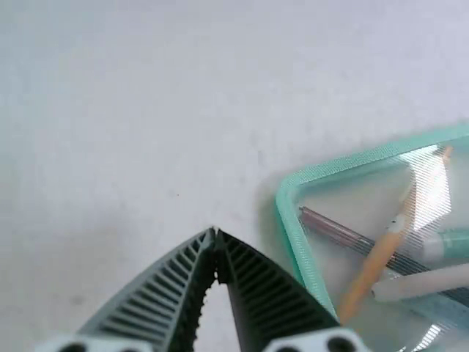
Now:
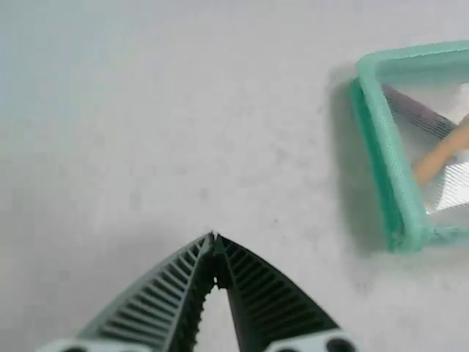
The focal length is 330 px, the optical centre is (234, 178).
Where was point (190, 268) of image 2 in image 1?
on the gripper
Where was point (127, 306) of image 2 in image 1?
on the gripper
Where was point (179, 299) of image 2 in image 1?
on the gripper
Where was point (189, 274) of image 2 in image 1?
on the gripper
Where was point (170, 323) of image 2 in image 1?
on the gripper
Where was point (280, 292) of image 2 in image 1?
on the gripper
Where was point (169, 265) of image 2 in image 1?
on the gripper
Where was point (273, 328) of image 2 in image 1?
on the gripper
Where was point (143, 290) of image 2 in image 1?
on the gripper
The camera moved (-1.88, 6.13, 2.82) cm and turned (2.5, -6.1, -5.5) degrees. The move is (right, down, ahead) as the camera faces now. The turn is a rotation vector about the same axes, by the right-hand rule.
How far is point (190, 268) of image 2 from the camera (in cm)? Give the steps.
Same point in image 1: it moves with the camera, so can't triangulate
Estimated depth: about 10.8 cm
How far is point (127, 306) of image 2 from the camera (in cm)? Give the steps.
Same point in image 1: it moves with the camera, so can't triangulate
Estimated depth: about 9.1 cm
